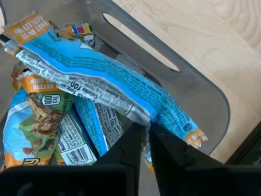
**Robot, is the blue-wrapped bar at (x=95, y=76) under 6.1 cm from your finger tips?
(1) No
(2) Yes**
(2) Yes

